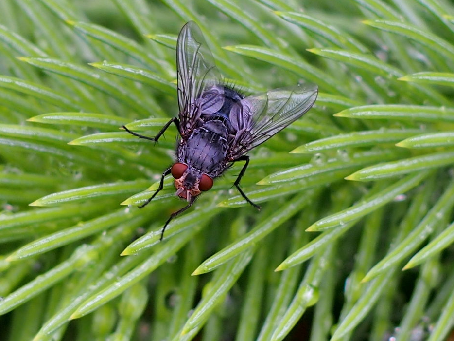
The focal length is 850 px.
est. length of the fly: 1.4 centimeters
